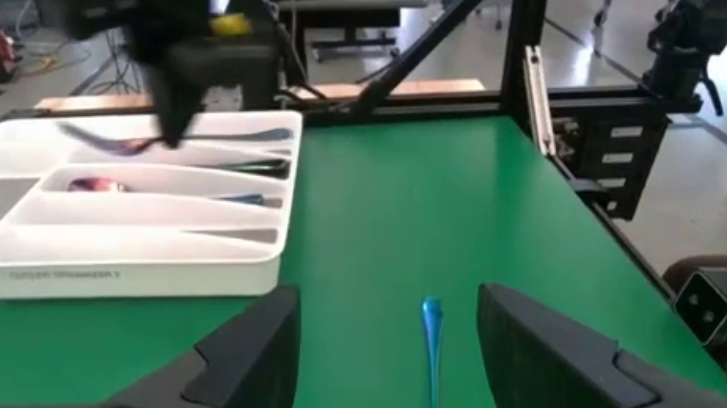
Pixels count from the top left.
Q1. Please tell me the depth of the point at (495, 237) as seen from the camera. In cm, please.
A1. about 50.7 cm

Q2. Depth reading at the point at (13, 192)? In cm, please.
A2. about 57.4 cm

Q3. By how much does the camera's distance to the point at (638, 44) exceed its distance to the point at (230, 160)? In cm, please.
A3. about 302.7 cm

